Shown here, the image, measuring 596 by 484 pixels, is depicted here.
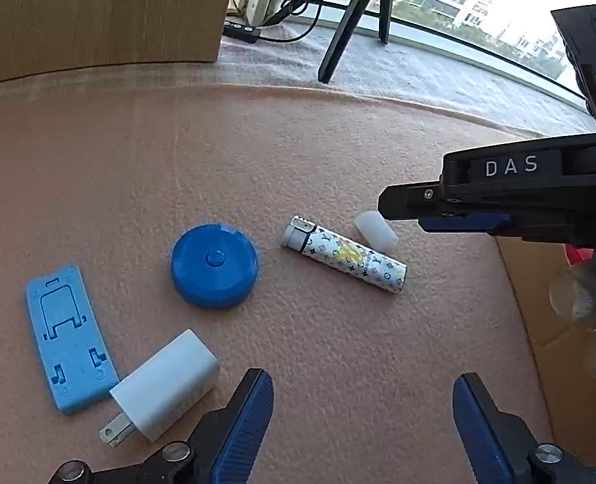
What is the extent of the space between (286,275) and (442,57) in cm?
51.1

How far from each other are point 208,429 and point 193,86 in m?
0.301

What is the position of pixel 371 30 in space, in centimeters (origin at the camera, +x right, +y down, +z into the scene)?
(9.4, -31.1, 48.8)

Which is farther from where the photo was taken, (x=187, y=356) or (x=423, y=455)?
(x=423, y=455)

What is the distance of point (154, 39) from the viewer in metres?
0.312

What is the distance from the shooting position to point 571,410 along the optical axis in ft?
0.625

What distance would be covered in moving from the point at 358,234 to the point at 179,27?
26.2 cm

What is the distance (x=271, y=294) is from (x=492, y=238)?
0.205 meters

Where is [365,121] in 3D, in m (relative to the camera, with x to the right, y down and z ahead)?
(0.061, -0.117, 0.349)

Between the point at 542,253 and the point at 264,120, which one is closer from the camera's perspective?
the point at 542,253

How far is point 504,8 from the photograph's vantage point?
1.711ft

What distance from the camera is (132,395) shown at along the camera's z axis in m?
0.136

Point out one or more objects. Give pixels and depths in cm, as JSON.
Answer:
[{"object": "blue phone stand", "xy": [68, 339], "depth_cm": 16.7}, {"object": "small white cap", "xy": [374, 230], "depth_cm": 25.5}, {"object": "white charger plug", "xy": [162, 392], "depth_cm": 14.0}, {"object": "patterned white lighter", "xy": [344, 262], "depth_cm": 23.4}, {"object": "blue round disc", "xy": [214, 264], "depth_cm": 20.6}]

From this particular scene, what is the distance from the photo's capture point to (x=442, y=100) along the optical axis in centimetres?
43.9

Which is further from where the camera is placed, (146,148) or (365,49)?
(365,49)

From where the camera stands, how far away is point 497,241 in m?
0.298

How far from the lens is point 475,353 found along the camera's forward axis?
0.228 metres

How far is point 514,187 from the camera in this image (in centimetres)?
11.3
